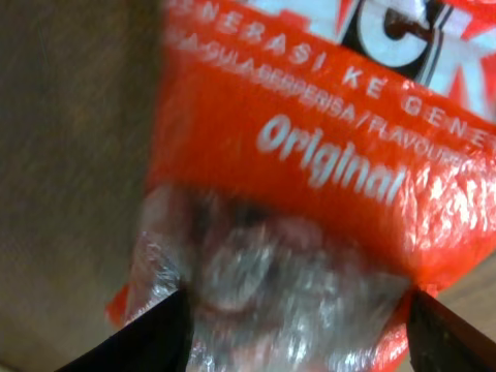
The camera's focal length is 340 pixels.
| the packet in-plane gripper correction | Right: 2 cm, up: 6 cm. |
| the packet ahead of fingertips along the gripper's axis | 2 cm. |
